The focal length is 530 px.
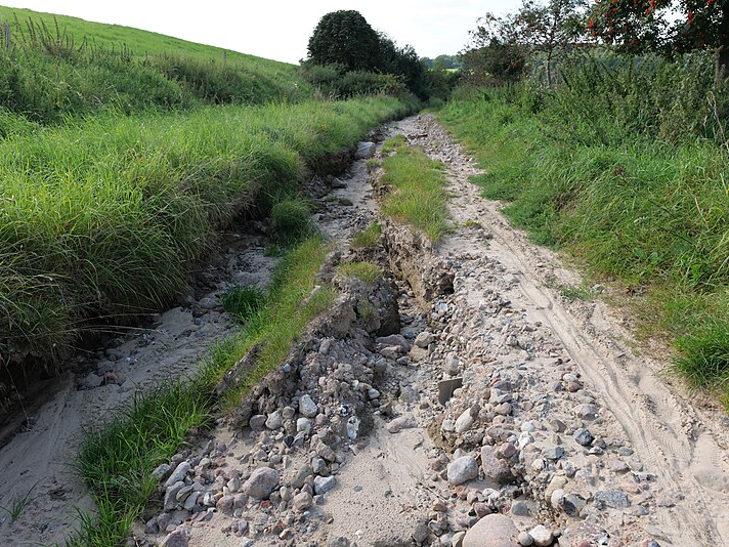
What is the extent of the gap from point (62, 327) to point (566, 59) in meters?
10.4

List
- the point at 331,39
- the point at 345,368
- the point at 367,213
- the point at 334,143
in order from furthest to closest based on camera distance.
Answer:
the point at 331,39, the point at 334,143, the point at 367,213, the point at 345,368

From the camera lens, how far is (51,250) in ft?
12.9

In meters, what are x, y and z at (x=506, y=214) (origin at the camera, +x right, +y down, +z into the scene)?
(1.83, -0.76, 6.77)

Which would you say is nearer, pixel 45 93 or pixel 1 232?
pixel 1 232

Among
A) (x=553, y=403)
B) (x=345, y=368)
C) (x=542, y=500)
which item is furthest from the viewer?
(x=345, y=368)

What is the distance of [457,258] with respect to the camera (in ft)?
18.0

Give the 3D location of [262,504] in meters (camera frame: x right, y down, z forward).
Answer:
(-0.57, 1.28, 2.93)

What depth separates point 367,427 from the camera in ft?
11.4

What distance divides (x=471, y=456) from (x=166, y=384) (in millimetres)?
2396

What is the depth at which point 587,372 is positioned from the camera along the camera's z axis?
138 inches

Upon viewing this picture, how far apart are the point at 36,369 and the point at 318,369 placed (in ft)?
7.13

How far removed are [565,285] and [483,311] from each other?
2.88ft

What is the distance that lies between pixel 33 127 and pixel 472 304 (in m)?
6.29

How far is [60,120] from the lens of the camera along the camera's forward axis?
324 inches

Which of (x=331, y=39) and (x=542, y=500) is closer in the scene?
(x=542, y=500)

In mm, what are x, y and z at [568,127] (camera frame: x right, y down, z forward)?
(3105, -2218, 7995)

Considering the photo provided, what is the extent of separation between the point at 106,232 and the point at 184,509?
95.3 inches

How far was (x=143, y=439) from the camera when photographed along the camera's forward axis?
3.37 m

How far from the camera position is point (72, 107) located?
8.63m

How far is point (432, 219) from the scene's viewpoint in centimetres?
638

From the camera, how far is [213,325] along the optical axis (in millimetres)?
4994

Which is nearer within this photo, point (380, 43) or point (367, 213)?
point (367, 213)
